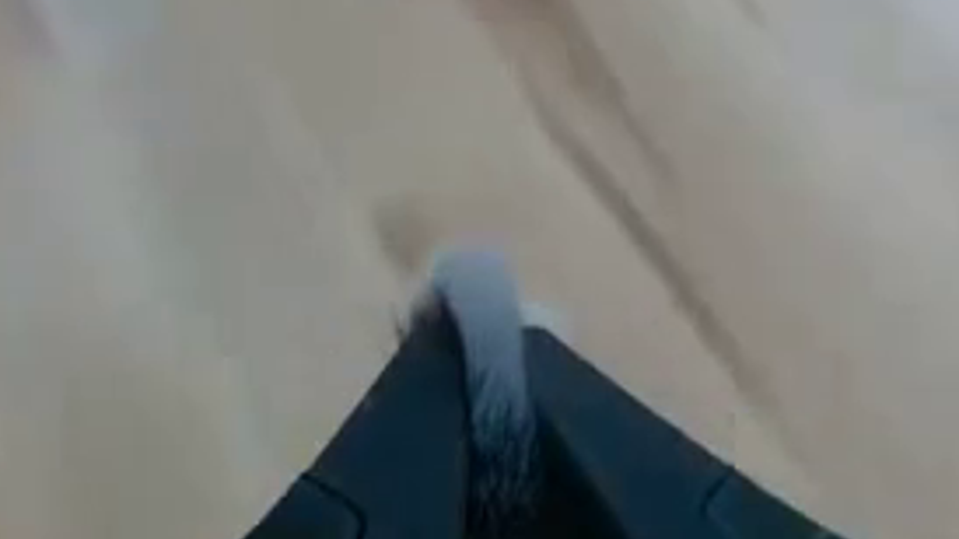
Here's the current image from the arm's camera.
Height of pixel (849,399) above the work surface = 0 cm
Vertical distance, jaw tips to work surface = 10 cm
